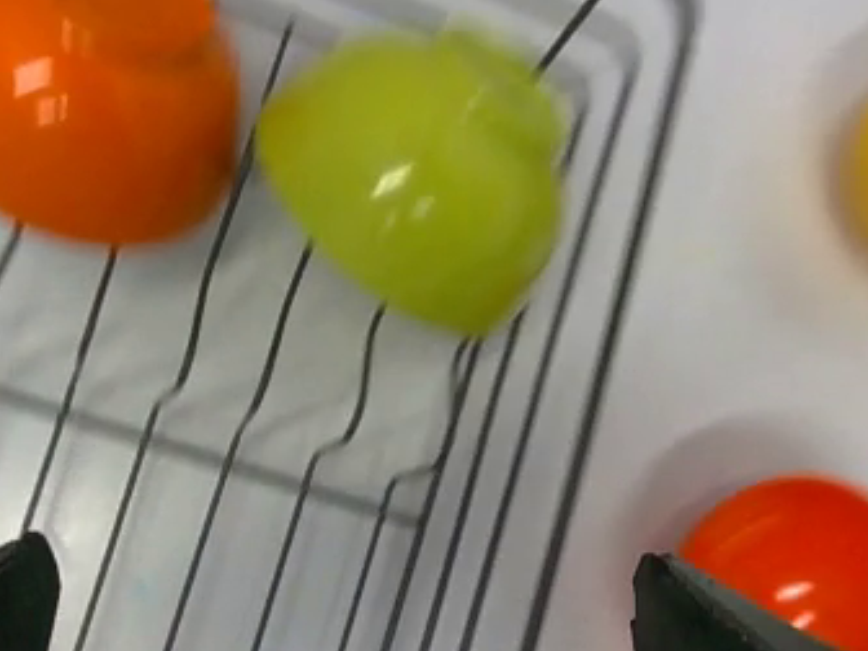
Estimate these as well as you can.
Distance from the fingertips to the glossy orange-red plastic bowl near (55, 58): 20 centimetres.
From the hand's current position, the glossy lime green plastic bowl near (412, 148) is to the right.
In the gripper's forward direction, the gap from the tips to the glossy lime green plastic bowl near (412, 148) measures 17 centimetres.
